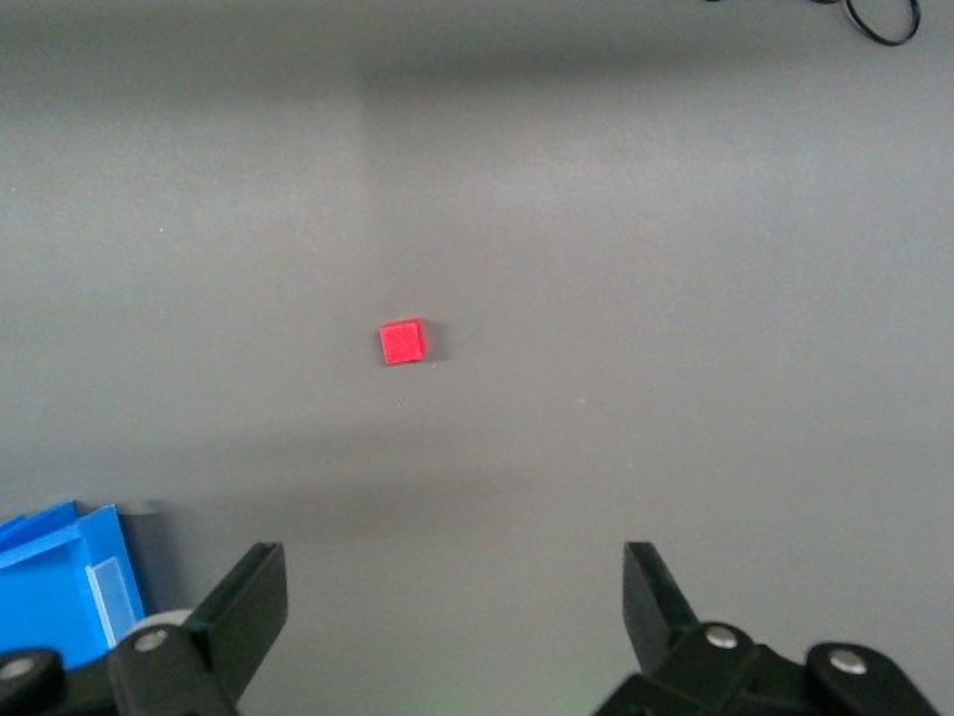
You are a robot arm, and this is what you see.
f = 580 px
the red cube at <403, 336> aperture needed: 1.6 inches
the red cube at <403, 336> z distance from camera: 21.8 inches
